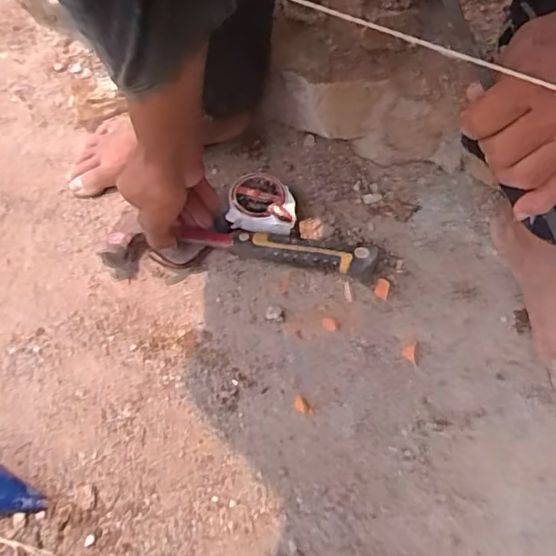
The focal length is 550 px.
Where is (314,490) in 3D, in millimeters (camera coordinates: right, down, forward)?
(33, 178, 480)

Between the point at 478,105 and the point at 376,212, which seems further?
the point at 376,212

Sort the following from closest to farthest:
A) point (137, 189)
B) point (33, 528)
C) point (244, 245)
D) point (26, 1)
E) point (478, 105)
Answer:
point (478, 105) < point (33, 528) < point (137, 189) < point (244, 245) < point (26, 1)

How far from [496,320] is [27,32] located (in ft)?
2.430

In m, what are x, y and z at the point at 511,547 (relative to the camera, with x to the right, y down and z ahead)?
(0.193, 0.221, 0.449)

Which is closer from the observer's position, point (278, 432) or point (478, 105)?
point (478, 105)

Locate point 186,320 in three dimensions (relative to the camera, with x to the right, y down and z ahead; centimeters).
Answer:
(-8.7, 4.0, 56.3)

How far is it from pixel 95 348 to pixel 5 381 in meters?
0.078

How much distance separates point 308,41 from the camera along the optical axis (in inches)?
22.39

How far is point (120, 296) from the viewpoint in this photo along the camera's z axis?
0.582 metres

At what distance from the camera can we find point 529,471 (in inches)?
18.97

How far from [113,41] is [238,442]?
1.098 ft

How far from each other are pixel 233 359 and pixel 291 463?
110 millimetres

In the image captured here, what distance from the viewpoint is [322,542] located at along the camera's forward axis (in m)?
0.461

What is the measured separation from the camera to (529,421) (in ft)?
1.644

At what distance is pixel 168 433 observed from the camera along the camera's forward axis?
1.653ft

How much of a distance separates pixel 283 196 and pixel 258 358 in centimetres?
17.8

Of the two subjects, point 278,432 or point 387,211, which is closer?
point 278,432

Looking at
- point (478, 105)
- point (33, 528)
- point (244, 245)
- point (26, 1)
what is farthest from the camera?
point (26, 1)

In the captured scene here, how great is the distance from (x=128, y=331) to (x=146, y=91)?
9.60 inches

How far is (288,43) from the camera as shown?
1.893 feet

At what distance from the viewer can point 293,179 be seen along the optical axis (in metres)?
0.654

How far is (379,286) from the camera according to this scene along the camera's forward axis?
571 mm
